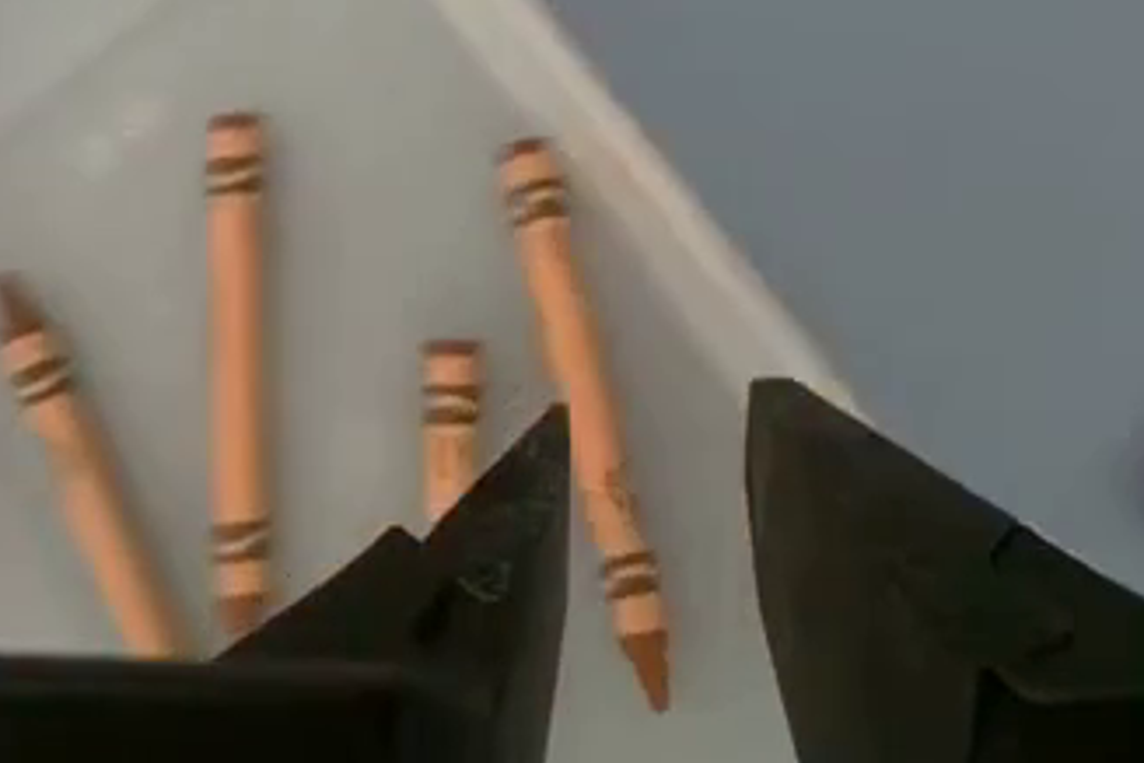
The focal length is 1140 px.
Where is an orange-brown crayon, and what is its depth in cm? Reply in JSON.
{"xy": [533, 187], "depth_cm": 19.0}
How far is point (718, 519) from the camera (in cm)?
18.4
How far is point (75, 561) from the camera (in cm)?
19.7
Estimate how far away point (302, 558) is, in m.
0.192
